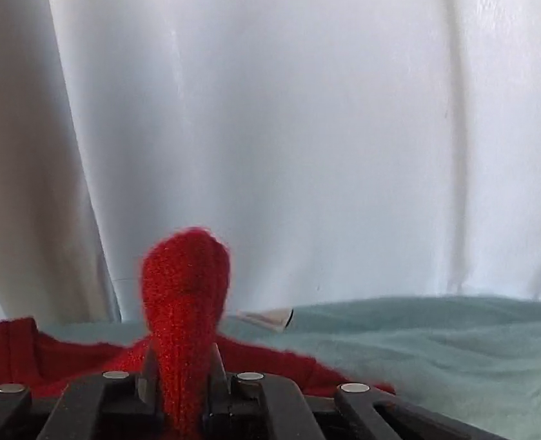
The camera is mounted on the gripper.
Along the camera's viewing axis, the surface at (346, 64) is 34.2 centimeters out.
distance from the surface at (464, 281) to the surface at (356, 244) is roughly 11.0 centimeters
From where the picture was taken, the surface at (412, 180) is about 37.6 centimeters away.
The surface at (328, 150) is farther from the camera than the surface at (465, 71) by 5.0 centimeters.
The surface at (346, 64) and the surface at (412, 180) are 10.6 centimeters apart.
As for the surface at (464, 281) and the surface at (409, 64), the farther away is the surface at (464, 281).
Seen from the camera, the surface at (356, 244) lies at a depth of 41.4 centimeters.
